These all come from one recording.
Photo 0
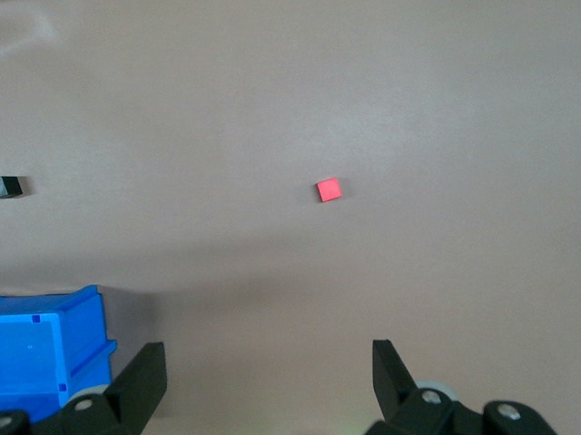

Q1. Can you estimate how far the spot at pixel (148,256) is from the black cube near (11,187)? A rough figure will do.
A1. 0.29 m

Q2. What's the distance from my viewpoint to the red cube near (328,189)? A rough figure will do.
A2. 0.63 m

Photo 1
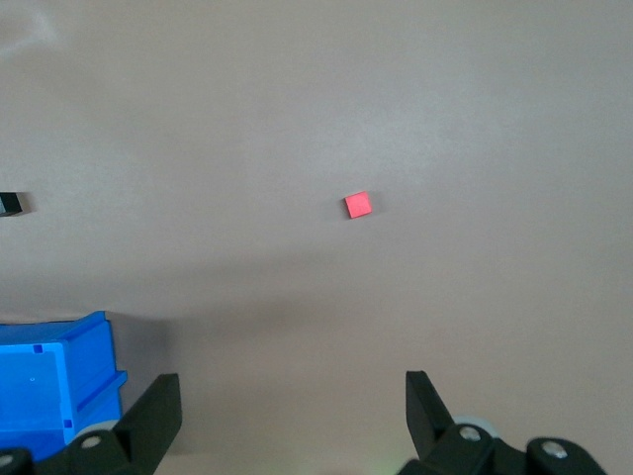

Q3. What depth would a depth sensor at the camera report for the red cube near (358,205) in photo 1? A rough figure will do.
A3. 0.62 m

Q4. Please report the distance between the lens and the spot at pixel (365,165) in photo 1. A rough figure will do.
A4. 0.65 m

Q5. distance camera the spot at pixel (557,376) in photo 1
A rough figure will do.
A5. 0.67 m

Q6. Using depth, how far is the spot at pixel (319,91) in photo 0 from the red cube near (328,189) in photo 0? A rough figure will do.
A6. 0.18 m

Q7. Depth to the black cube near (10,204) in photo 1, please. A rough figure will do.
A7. 0.66 m

